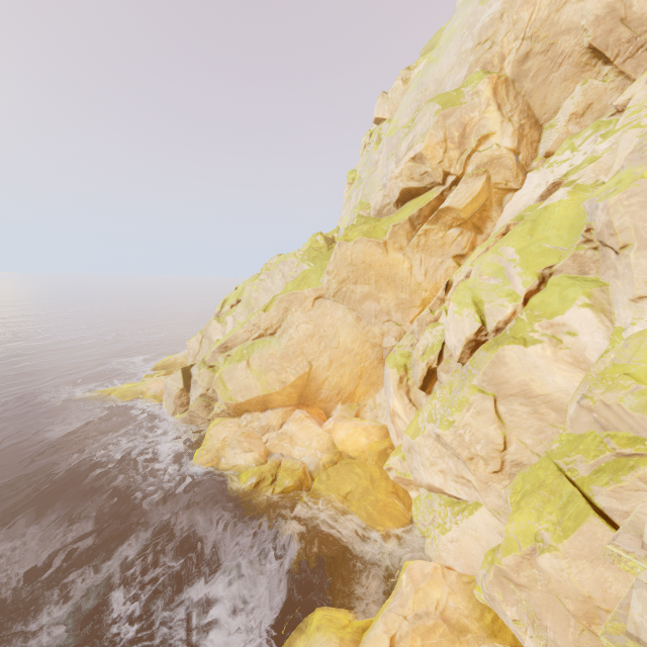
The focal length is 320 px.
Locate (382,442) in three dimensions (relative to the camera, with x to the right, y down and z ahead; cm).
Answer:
(321, 644, 1755)

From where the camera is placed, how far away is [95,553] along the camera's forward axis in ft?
42.9

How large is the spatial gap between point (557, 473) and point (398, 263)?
1034 centimetres

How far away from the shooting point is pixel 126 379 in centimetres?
3431

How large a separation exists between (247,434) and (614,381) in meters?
16.4

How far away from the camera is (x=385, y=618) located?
9.23 m

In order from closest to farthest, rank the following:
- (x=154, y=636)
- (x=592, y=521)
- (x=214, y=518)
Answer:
(x=592, y=521), (x=154, y=636), (x=214, y=518)

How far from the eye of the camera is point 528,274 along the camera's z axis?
10312 millimetres

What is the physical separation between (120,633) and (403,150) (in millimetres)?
21483

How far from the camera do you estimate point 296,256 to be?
2052cm

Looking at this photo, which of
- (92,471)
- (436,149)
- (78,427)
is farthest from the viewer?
(78,427)

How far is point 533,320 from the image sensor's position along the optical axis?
389 inches

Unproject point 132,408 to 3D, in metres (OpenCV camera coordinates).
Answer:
(-15.55, 6.97, 26.39)

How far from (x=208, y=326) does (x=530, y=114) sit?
75.5 feet

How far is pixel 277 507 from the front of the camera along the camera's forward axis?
15.1m

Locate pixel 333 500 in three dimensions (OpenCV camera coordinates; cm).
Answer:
(44, 813, 1483)

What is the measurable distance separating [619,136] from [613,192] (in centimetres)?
315

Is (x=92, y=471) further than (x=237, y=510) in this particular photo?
Yes

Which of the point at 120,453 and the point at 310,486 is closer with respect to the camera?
the point at 310,486

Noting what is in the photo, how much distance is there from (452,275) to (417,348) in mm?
3522

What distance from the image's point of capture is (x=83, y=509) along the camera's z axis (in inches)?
611

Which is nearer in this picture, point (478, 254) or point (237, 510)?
point (478, 254)

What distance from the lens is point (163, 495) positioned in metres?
16.5
